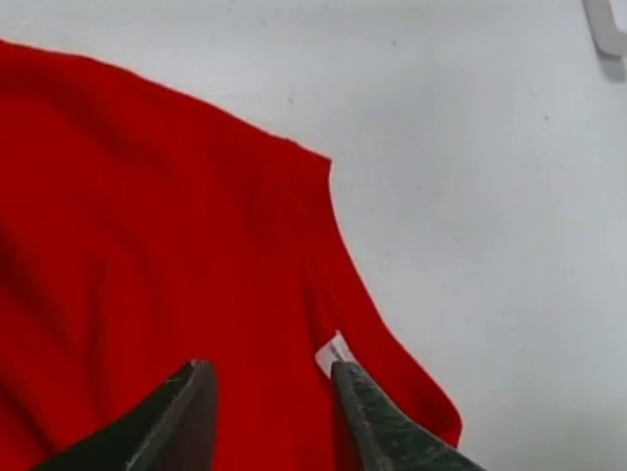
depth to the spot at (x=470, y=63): 44.1 cm
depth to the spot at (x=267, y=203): 32.8 cm
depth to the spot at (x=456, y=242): 39.4 cm
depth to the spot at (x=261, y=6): 37.0 cm
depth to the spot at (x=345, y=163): 37.0 cm
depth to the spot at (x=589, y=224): 45.9 cm
